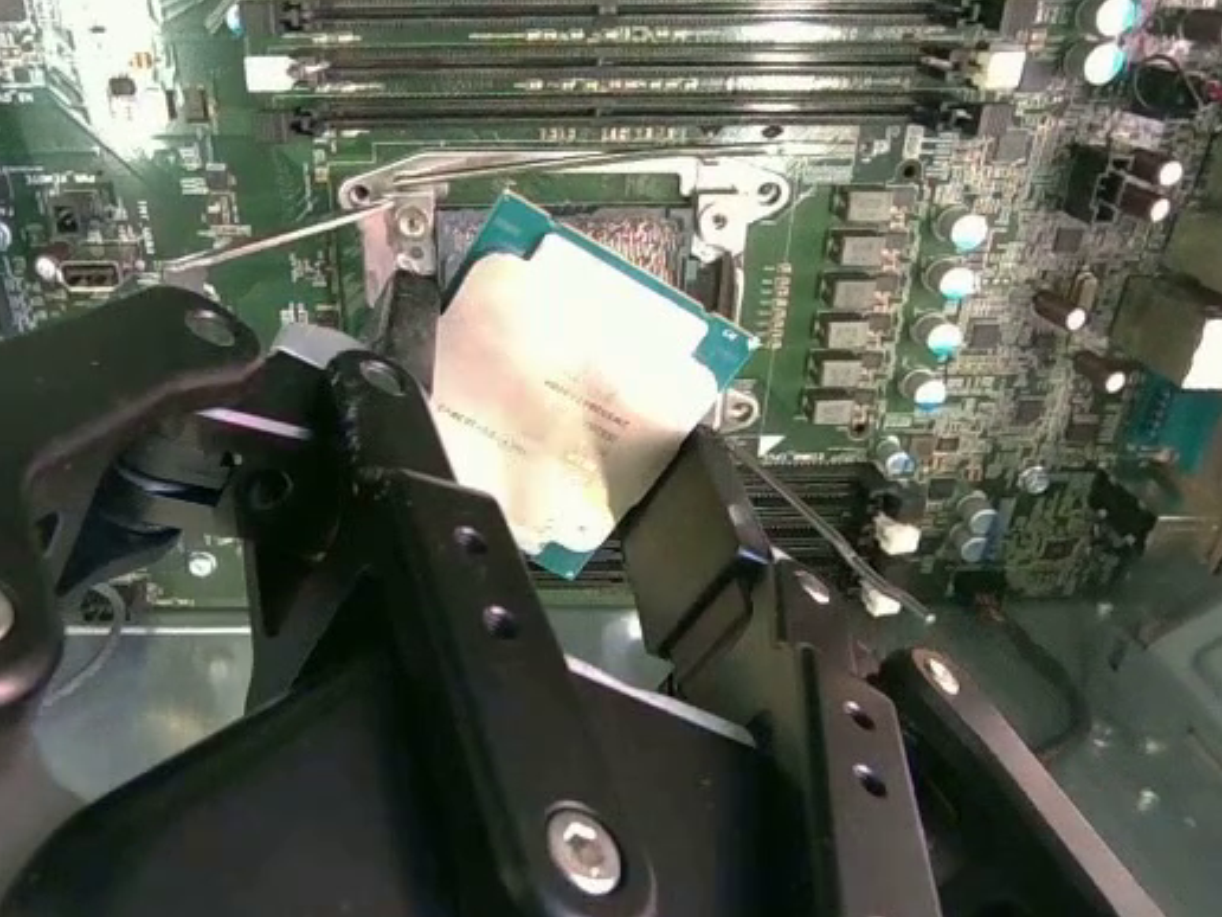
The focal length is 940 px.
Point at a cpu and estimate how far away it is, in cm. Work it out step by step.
Position in the image: (562, 389)
Opposite edges: (440, 327), (667, 464)
Apparent size = √((667 − 440)² + (464 − 327)²) = 265 px
Physical size ≈ 4.3 cm
Depth = focal length × physical size / apparent size = 940 × 4.3 / 265 = 15.3 cm
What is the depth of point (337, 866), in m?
0.060
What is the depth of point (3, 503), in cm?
6.9
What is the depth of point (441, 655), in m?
0.073
